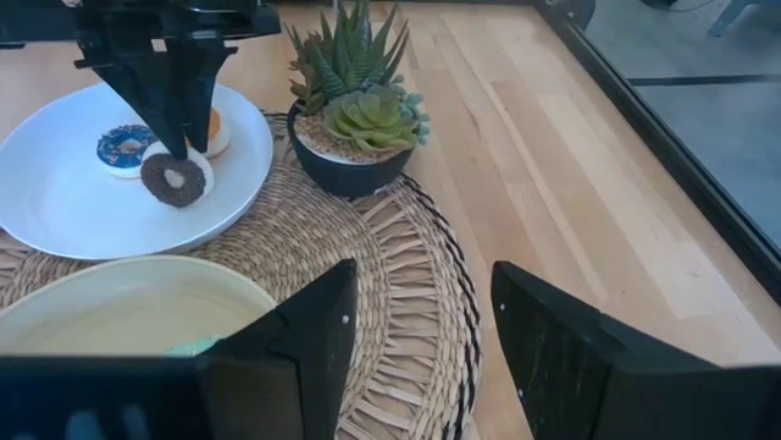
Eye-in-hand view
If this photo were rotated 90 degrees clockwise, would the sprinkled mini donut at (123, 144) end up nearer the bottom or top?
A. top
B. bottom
A.

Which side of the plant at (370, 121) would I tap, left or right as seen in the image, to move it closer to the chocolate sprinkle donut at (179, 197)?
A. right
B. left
A.

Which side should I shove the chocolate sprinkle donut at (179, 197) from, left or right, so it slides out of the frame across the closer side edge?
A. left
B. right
B.

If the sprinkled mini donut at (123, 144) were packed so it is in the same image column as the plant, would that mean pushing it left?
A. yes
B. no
B.

